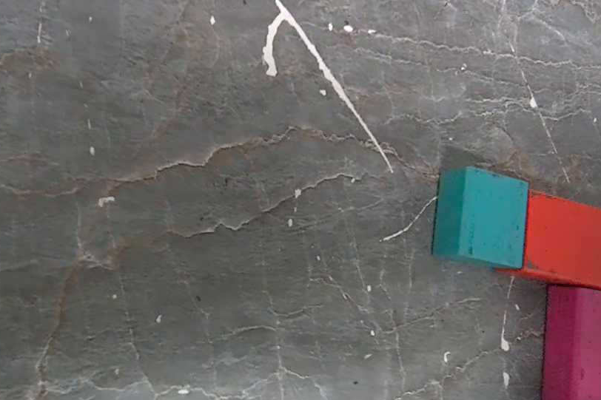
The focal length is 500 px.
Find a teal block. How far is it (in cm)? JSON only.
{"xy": [479, 234], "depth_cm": 17.6}
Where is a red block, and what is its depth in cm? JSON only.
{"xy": [582, 240], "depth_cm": 19.1}
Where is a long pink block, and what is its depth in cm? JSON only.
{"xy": [587, 318], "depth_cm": 19.1}
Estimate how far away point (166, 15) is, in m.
0.158
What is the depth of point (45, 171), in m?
0.144
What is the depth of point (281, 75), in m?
0.170
